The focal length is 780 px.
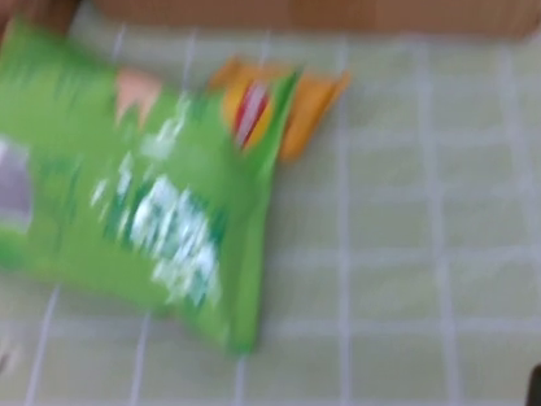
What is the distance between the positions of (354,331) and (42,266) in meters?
0.154

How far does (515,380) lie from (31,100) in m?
0.262

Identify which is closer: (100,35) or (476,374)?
(476,374)

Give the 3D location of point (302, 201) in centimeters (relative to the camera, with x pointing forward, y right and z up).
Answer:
(42.4, 1.8, 0.1)

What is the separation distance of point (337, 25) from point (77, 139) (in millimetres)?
198

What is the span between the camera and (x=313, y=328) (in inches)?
14.77

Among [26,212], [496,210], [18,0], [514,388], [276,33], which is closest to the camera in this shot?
[514,388]

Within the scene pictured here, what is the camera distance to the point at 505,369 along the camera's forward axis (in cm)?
35.7

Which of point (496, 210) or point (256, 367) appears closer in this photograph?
point (256, 367)

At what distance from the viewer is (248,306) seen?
1.191ft

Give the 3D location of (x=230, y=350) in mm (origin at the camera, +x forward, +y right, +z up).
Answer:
(357, -18, -67)

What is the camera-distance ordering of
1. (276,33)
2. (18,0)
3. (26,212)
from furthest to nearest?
1. (276,33)
2. (18,0)
3. (26,212)

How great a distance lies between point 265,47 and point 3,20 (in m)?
0.160

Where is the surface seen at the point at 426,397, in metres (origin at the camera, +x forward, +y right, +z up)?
(0.351, 0.069, -0.087)

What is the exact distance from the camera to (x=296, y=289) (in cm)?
38.9

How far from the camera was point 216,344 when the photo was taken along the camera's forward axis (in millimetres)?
373

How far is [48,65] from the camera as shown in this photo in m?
0.393

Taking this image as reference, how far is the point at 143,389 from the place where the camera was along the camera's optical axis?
0.360 meters

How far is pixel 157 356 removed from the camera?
0.371 meters

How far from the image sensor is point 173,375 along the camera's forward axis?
36.4 centimetres

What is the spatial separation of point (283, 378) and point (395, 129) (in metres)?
0.168

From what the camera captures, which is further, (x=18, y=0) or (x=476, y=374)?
(x=18, y=0)

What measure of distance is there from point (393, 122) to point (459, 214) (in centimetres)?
7.4
